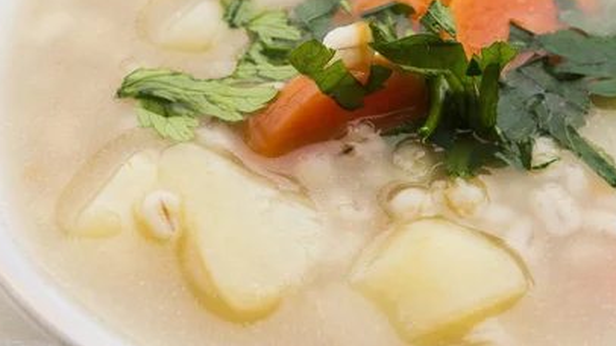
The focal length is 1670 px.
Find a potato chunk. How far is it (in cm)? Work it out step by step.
Pixel: (238, 232)
Edge pixels: (179, 144), (281, 299)
Span in pixels = √((281 - 179)² + (299 - 144)²) = 186 px
Real span ≈ 2.6 cm
Depth = focal length · real span / span in pixels = 1670 · 2.6 / 186 = 23.3 cm
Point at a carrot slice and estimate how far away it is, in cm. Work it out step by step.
Pixel: (326, 116)
Edge pixels: (246, 131), (427, 93)
Span in pixels = √((427 - 246)² + (131 - 93)²) = 185 px
Real span ≈ 2.7 cm
Depth = focal length · real span / span in pixels = 1670 · 2.7 / 185 = 24.4 cm
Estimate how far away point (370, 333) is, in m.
0.227
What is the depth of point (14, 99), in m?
0.250
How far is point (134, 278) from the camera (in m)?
0.230
